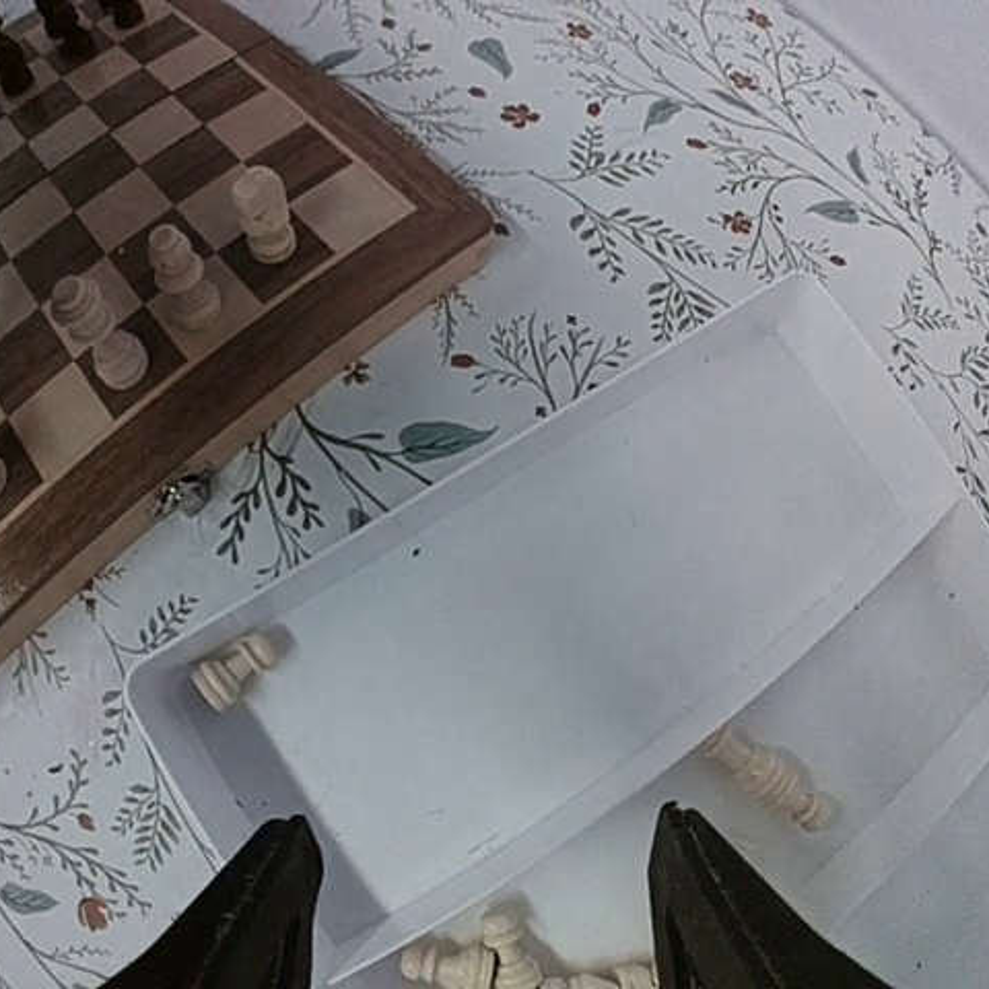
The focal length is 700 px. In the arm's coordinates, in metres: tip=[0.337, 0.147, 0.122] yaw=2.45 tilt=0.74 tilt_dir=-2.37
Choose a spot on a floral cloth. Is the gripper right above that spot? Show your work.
Floral cloth: at (666, 153)
Spot straight below the gripper: (444, 771)
Gap right in the image ≈ 0.102 m
Gap up in the image ≈ 0.249 m
Image right, in the arm's axes = (cos(yaw), sin(yaw)) = (cos(2.45), sin(2.45)) = (-0.770, 0.638)
Image up, in the arm's axes = (-sin(yaw), cos(yaw)) = (-0.638, -0.770)
Move = gap right × image right + gap up × image up = 0.102 × (-0.770, 0.638) + 0.249 × (-0.638, -0.770) = (-0.237, -0.127) m
Target = tip + move = (0.337, 0.147) + (-0.237, -0.127) = (0.100, 0.020) m
Length of the move = √((-0.237)² + (-0.127)²) = 0.269 m
Lined up (within 0.02 m)? 0.269 ≥ 0.02, so no
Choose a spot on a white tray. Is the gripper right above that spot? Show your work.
White tray: at (516, 650)
Spot straight below the gripper: (444, 771)
Gap right in the image ≈ 0.023 m
Gap up in the image ≈ 0.038 m
Image right, in the arm's axes = (cos(yaw), sin(yaw)) = (cos(2.45), sin(2.45)) = (-0.770, 0.638)
Image up, in the arm's axes = (-sin(yaw), cos(yaw)) = (-0.638, -0.770)
Move = gap right × image right + gap up × image up = 0.023 × (-0.770, 0.638) + 0.038 × (-0.638, -0.770) = (-0.042, -0.015) m
Target = tip + move = (0.337, 0.147) + (-0.042, -0.015) = (0.295, 0.132) m
Length of the move = √((-0.042)² + (-0.015)²) = 0.045 m
Lined up (within 0.02 m)? 0.045 ≥ 0.02, so no
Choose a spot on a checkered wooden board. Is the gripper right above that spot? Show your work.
Checkered wooden board: at (134, 139)
Spot straight below the gripper: (444, 771)
Gap right in the image ≈ -0.124 m
Gap up in the image ≈ 0.228 m
Image right, in the arm's axes = (cos(yaw), sin(yaw)) = (cos(2.45), sin(2.45)) = (-0.770, 0.638)
Image up, in the arm's axes = (-sin(yaw), cos(yaw)) = (-0.638, -0.770)
Move = gap right × image right + gap up × image up = -0.124 × (-0.770, 0.638) + 0.228 × (-0.638, -0.770) = (-0.050, -0.255) m
Target = tip + move = (0.337, 0.147) + (-0.050, -0.255) = (0.287, -0.108) m
Length of the move = √((-0.050)² + (-0.255)²) = 0.260 m
Lined up (within 0.02 m)? 0.260 ≥ 0.02, so no
